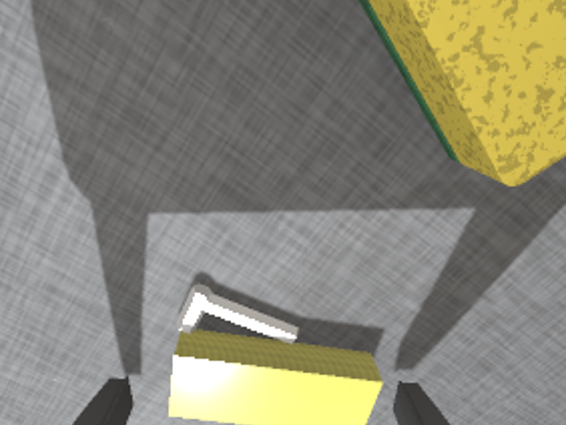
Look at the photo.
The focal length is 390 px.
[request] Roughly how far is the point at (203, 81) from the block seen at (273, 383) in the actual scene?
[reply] 3.7 inches.
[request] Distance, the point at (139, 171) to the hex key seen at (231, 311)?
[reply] 2.0 inches.
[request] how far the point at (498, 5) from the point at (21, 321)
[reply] 6.2 inches.
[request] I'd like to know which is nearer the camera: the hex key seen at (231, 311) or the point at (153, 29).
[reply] The point at (153, 29).
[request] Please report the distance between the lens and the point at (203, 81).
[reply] 4.3 inches.
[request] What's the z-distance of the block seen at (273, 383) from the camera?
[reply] 4.8 inches.
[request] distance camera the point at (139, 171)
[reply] 4.5 inches.
